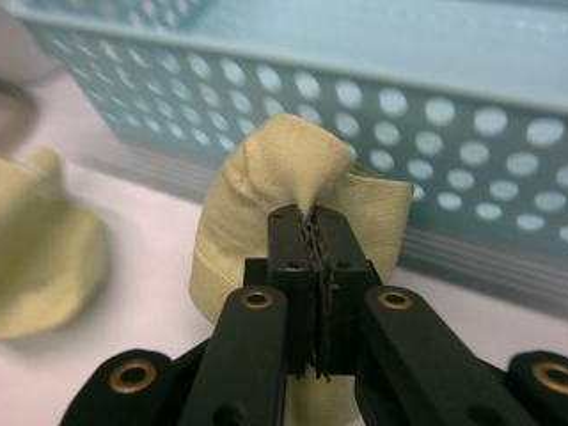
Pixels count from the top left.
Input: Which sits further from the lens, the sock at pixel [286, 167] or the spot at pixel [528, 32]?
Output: The spot at pixel [528, 32]
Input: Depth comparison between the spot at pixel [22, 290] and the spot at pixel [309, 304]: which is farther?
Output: The spot at pixel [22, 290]
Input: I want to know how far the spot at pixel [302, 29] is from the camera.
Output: 26.9 cm
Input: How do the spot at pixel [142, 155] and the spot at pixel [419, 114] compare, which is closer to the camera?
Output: The spot at pixel [419, 114]
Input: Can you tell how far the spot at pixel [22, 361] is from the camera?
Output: 16.2 cm
